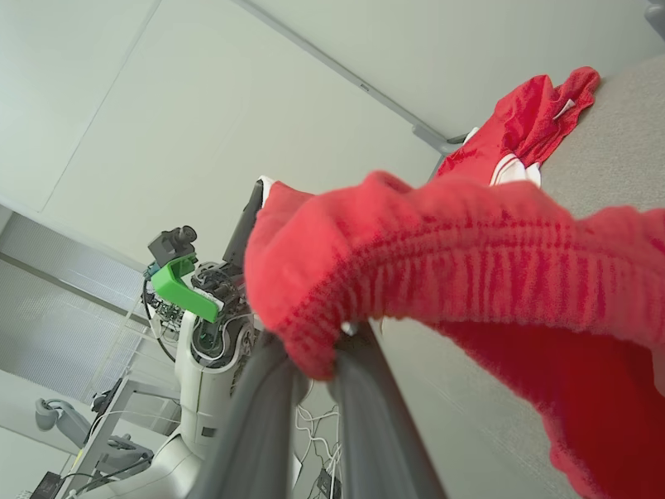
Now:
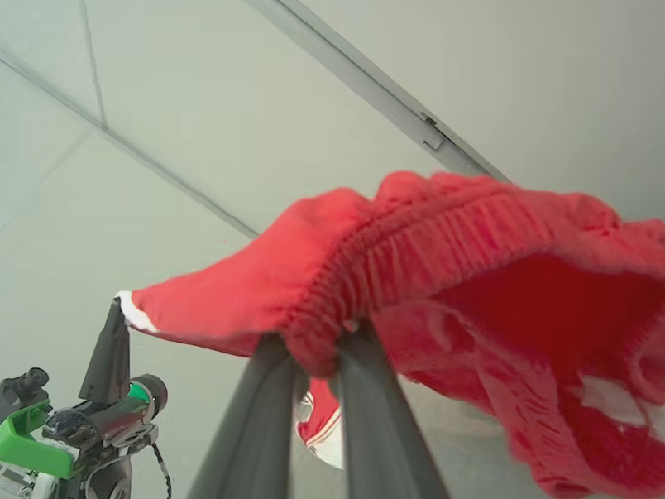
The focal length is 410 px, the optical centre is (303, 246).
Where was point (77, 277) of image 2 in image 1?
[185, 118]
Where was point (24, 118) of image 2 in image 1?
out of view
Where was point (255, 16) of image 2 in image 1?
out of view
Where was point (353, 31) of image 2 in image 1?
out of view
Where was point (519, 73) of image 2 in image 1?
out of view
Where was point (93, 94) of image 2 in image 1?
out of view
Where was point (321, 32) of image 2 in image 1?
out of view
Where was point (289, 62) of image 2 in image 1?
out of view
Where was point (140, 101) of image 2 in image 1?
out of view
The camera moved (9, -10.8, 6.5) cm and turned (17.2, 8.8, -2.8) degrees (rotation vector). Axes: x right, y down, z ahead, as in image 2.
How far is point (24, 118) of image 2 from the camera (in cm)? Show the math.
Same point in image 1: out of view, so can't triangulate
Depth ≈ 102.0 cm
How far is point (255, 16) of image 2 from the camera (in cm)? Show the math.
Same point in image 1: out of view, so can't triangulate
Depth ≈ 63.7 cm
